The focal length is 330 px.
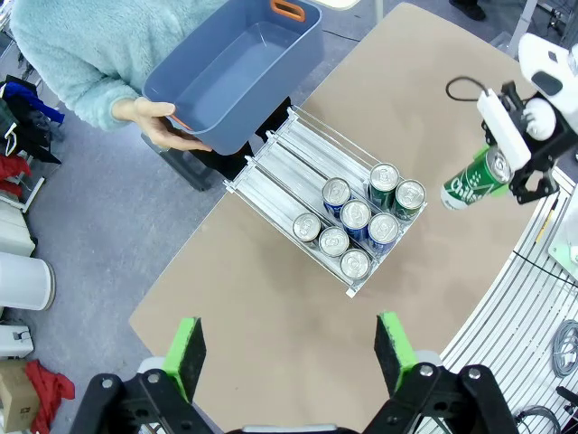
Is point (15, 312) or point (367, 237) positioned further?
point (15, 312)

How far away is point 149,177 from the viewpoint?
1920 mm

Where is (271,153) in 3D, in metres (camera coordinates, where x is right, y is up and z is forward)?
(-0.044, 0.155, 0.747)

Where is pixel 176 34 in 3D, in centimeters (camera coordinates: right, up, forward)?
(-21.8, 35.5, 52.8)

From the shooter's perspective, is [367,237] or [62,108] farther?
[62,108]

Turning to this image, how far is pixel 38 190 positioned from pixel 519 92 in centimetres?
317.2

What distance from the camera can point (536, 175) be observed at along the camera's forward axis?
59.5 centimetres

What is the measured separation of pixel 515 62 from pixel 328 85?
536 millimetres

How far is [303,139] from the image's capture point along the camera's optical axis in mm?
737

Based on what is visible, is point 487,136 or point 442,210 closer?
point 487,136

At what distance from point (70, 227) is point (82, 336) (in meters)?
0.793

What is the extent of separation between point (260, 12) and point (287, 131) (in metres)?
0.287

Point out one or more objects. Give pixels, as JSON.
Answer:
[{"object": "clear three-lane wire-divided rack", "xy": [298, 181]}]

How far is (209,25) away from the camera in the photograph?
52.0 cm

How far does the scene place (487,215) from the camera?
1.996 ft

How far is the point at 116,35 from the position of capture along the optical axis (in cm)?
46.1

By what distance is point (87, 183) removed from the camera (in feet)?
6.736

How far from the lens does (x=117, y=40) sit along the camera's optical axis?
469 millimetres
